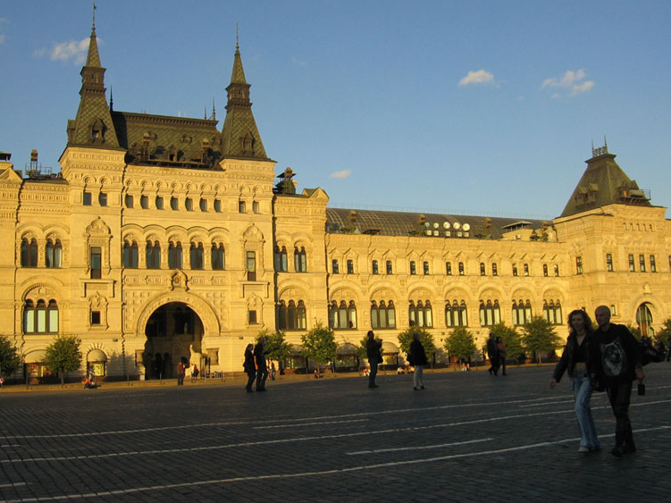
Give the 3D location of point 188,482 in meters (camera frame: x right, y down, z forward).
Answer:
(-2.04, 3.21, 10.51)

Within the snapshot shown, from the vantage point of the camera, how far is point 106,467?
39.2 ft

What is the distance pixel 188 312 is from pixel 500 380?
131 ft

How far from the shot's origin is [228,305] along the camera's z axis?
63.3 m

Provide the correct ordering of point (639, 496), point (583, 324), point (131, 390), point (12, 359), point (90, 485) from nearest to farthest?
point (639, 496), point (90, 485), point (583, 324), point (131, 390), point (12, 359)

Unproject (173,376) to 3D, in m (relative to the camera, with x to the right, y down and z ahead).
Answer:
(-14.16, 10.95, 65.85)

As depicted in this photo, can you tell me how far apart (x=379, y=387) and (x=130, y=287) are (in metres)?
34.6

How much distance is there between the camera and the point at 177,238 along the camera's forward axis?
62453 millimetres

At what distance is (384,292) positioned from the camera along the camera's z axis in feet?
245

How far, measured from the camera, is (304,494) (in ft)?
31.2

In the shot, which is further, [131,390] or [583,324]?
[131,390]

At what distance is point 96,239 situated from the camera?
5926 cm

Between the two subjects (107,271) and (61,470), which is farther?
(107,271)

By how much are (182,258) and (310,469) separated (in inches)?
2079

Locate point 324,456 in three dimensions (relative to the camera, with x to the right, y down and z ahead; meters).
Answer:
(-0.17, 3.33, 12.26)

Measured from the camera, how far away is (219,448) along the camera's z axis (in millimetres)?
13616

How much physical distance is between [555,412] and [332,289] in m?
54.2

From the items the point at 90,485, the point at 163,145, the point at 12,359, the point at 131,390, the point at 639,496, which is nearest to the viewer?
the point at 639,496

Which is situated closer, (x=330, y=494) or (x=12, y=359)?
(x=330, y=494)

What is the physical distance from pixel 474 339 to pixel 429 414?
6069 cm

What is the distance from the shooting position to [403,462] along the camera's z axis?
1148cm

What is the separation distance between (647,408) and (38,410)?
1886 cm

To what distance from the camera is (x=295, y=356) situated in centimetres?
6645
